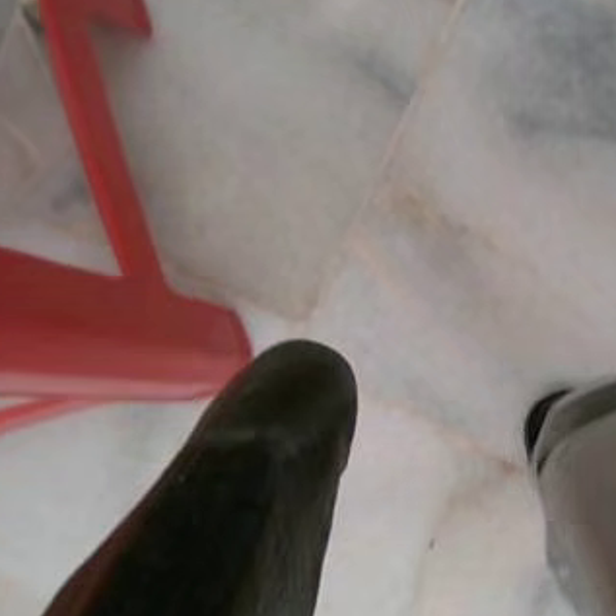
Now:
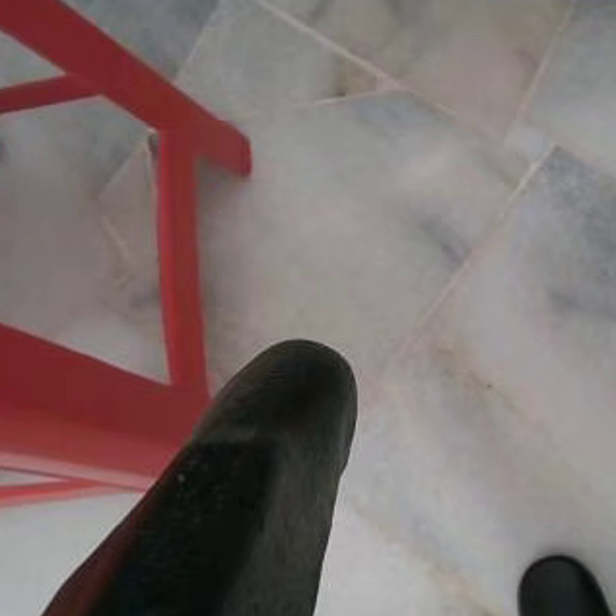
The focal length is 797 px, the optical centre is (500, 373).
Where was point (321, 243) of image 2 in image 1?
[250, 102]
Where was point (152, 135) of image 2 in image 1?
[28, 3]
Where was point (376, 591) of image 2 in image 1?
[385, 459]
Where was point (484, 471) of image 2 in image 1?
[474, 318]
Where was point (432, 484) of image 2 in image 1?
[422, 341]
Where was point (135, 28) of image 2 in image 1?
out of view
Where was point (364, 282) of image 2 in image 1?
[306, 138]
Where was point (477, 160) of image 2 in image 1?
out of view
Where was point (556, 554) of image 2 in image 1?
[560, 390]
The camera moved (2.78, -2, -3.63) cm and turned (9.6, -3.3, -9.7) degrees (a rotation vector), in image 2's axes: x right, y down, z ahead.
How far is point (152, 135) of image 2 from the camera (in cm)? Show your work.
In image 1: (28, 3)
Lens distortion: small
Corrected for the turn = (28, 3) rotated by (-9.6, 3.3, 9.7) degrees = (167, 100)
Parallax in y = 100 − 135 = -35 px
Pixels from centre = 100 − 373 = -273 px
Depth = (focal length × move down − pixels from centre × move ahead) ÷ parallax = (797 × (-2) − (-273) × (-3.63)) ÷ (-35) = (-1594 − 990.99) ÷ (-35) = -2584.99 ÷ (-35) = 73.9 cm
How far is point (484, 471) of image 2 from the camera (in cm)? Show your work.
In image 1: (474, 318)
Lens distortion: small
Corrected for the turn = (474, 318) rotated by (-9.6, 3.3, 9.7) degrees = (518, 452)
Parallax in x = 518 − 484 = 34 px
Pixels from centre = 518 − 500 = 18 px
Depth = (focal length × move right − pixels from centre × move ahead) ÷ parallax = (797 × 2.78 − 18 × (-3.63)) ÷ 34 = (2215.66 − (-65.34)) ÷ 34 = 2281 ÷ 34 = 67.1 cm
